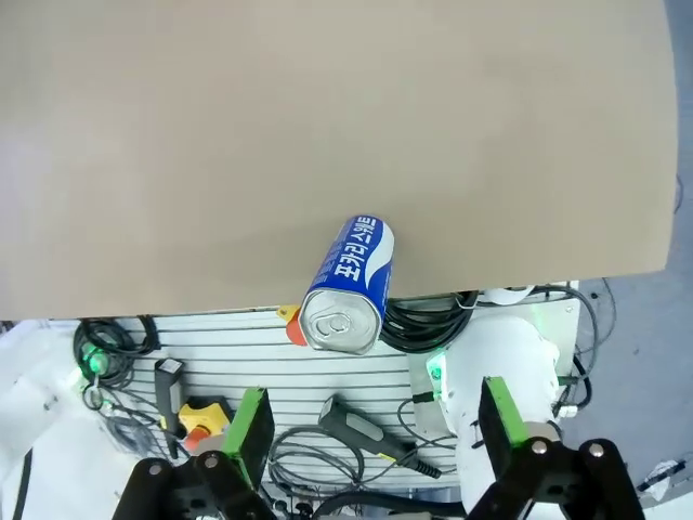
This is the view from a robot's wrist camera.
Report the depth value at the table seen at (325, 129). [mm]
292 mm

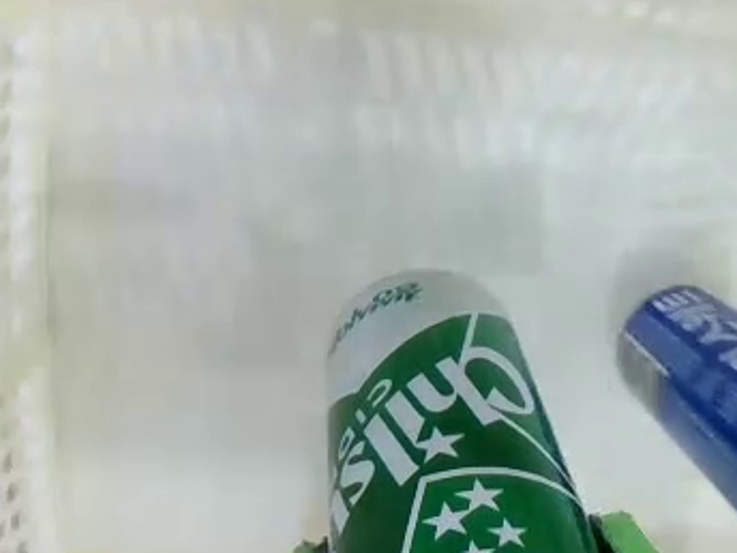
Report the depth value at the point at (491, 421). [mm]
138 mm

